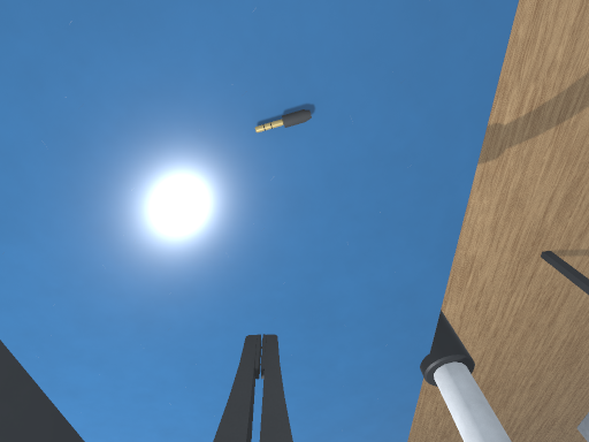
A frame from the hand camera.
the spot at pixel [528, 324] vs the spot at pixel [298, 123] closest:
the spot at pixel [298, 123]
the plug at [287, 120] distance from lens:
30.8 cm
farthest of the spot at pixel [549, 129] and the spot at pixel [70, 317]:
the spot at pixel [549, 129]
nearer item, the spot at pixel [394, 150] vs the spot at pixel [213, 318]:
the spot at pixel [394, 150]
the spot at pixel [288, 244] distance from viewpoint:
40.0 cm
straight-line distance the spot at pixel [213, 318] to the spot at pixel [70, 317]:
20.0 cm
